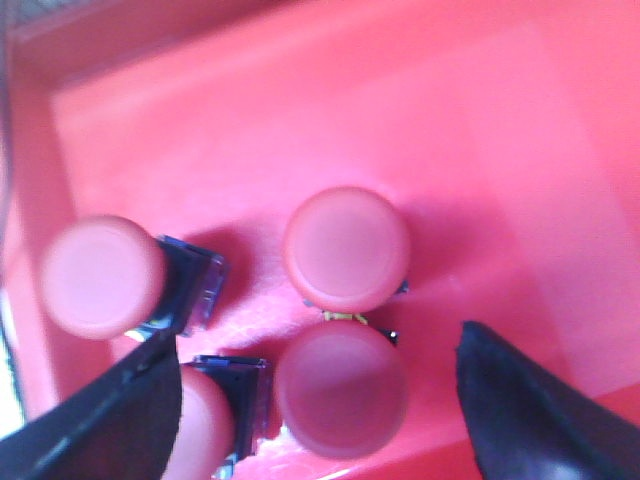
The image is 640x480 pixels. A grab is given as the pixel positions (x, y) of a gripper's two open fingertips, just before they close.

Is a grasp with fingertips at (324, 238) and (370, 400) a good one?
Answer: No

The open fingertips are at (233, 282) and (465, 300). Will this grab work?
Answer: Yes

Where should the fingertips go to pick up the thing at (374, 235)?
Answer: [[265, 314], [430, 319]]

